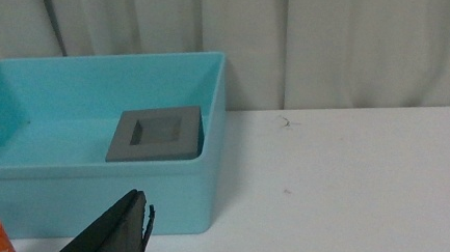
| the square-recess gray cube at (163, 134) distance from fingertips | 375 millimetres |
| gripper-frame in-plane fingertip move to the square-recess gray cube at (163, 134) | left: 122 millimetres, then down: 191 millimetres |
